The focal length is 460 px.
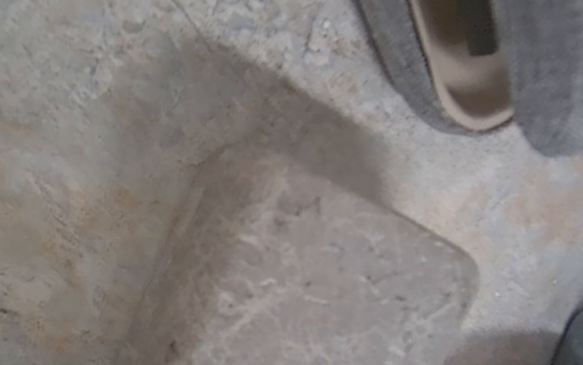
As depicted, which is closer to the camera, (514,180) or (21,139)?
(21,139)

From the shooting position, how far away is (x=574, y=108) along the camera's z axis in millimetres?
104

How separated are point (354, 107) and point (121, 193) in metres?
0.063

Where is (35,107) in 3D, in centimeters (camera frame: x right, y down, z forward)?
(-4.9, -1.5, 8.2)

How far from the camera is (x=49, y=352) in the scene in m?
0.092

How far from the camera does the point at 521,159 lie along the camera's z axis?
6.79 inches

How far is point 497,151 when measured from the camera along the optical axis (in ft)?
0.542

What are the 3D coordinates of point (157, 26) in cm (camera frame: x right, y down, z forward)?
(-2.7, -3.0, 9.5)

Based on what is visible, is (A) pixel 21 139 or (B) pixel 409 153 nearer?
(A) pixel 21 139

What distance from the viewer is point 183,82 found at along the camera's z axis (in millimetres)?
101

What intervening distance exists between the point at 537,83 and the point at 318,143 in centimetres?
4.2

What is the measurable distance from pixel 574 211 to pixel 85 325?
0.166 metres

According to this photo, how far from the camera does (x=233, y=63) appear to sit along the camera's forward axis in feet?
0.353

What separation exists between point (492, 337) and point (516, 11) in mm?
123

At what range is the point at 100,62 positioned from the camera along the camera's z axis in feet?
0.292

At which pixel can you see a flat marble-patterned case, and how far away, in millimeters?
(309, 328), 96 millimeters

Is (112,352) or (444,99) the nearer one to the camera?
(112,352)

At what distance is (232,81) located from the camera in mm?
108
